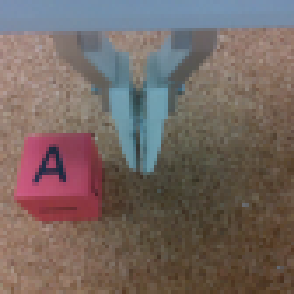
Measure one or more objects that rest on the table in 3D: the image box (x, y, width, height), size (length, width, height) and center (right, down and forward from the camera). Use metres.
1. red letter cube: [14, 133, 88, 87]; [0.035, 0.034, 0.035]; [-0.042, 0.018, 0.193] m

